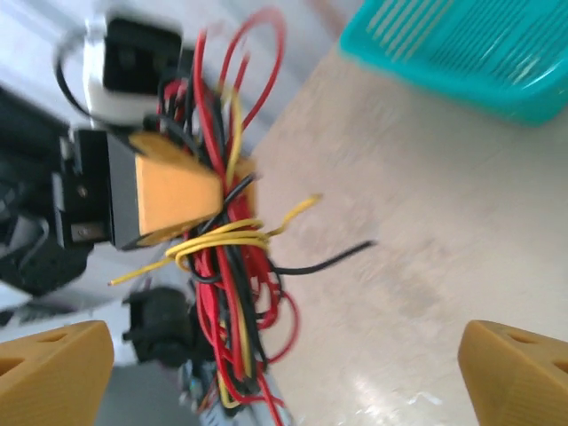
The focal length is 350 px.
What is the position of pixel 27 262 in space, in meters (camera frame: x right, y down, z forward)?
(-0.192, 0.039, 0.261)

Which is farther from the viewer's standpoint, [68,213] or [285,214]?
[285,214]

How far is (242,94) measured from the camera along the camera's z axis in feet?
2.191

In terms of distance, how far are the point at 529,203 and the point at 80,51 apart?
24.32 inches

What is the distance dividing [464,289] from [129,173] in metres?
0.307

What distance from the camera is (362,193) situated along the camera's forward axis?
451 millimetres

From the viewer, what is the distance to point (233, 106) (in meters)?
0.162

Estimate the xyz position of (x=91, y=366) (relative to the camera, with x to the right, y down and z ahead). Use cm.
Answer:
(-4.8, 3.9, 8.7)

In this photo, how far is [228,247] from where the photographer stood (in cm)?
15.2

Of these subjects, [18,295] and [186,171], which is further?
[18,295]

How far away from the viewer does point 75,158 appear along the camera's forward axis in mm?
182

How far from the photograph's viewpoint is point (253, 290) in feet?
0.528

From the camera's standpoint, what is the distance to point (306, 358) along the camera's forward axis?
0.411 meters

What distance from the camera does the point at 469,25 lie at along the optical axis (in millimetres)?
433

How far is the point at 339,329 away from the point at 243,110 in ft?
1.514

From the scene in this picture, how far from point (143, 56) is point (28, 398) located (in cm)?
17.4

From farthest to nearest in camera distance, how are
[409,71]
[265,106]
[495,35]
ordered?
[265,106], [495,35], [409,71]
